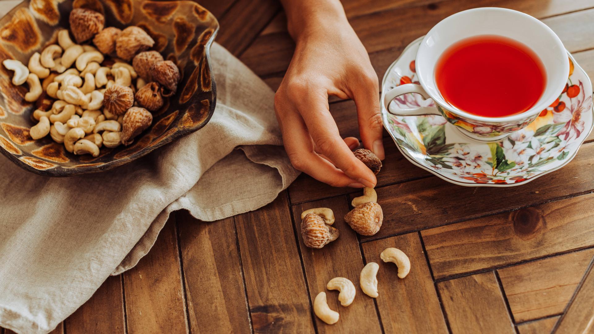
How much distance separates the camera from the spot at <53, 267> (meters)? About 0.427m
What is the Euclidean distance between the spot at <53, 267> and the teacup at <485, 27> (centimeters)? About 33.3cm
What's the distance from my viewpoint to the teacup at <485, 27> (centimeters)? About 39.9cm
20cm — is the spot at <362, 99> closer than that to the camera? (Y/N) N
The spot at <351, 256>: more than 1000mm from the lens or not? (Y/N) N
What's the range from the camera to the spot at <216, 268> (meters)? About 0.426m
